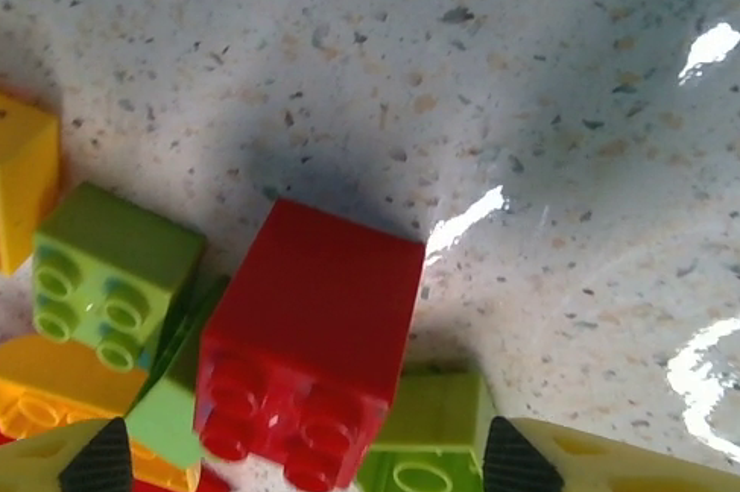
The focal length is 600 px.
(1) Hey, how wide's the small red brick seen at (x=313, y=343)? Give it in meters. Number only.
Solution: 0.031
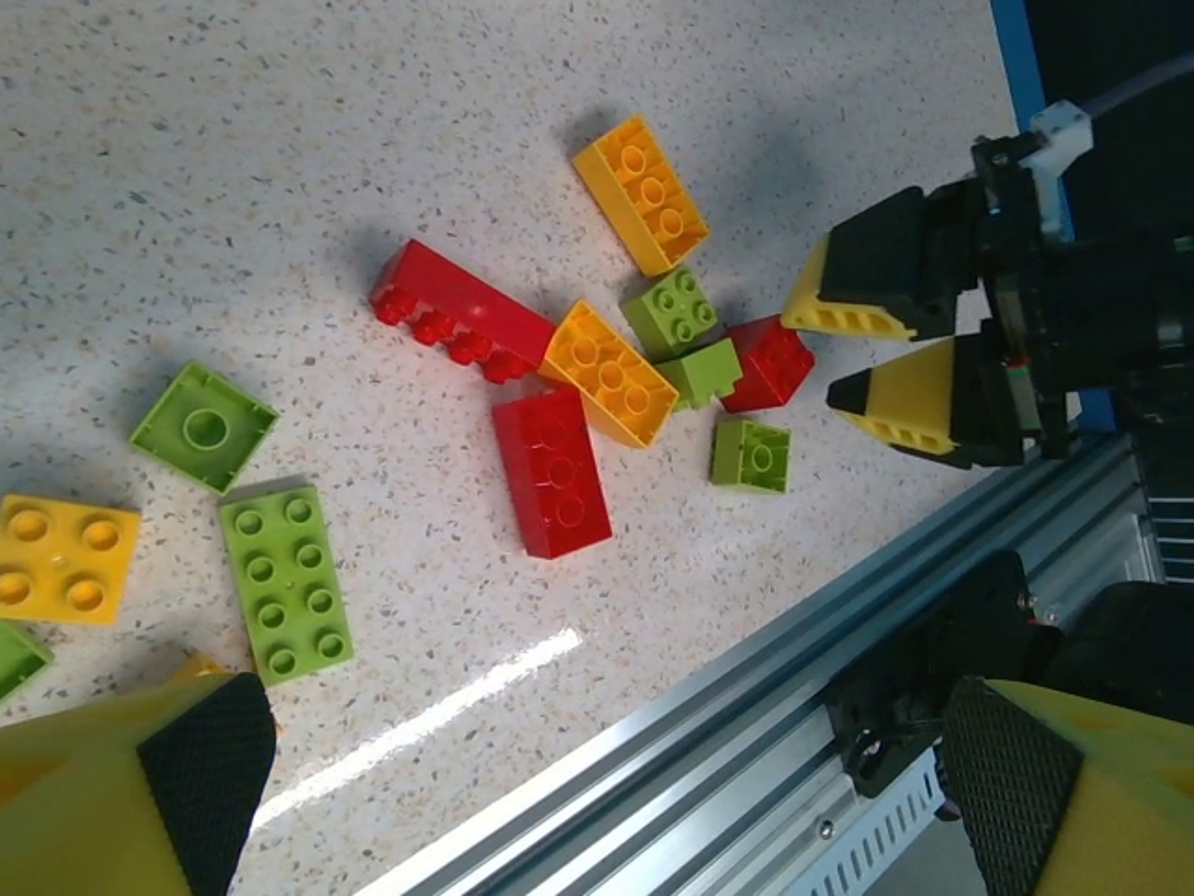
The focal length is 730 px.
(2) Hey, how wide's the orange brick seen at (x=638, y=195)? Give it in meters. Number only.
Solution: 0.039
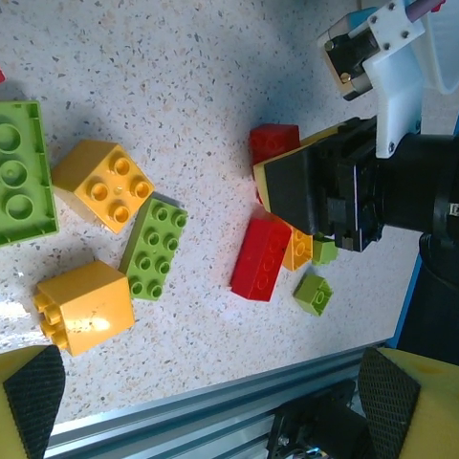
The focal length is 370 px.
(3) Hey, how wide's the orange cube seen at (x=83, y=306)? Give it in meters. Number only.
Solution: 0.049
